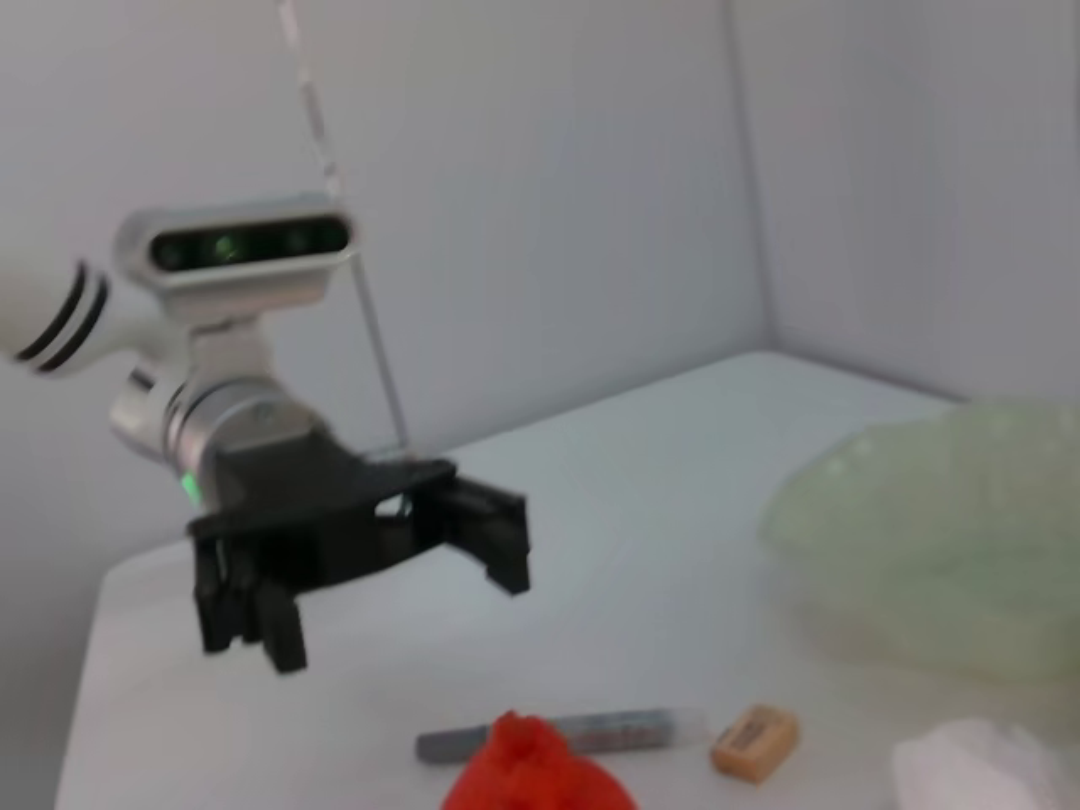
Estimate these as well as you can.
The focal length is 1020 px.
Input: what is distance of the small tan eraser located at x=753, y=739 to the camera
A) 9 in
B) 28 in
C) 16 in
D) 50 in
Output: C
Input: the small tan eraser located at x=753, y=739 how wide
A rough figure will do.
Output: 1 in
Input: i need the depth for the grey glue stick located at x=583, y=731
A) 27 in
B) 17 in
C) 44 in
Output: B
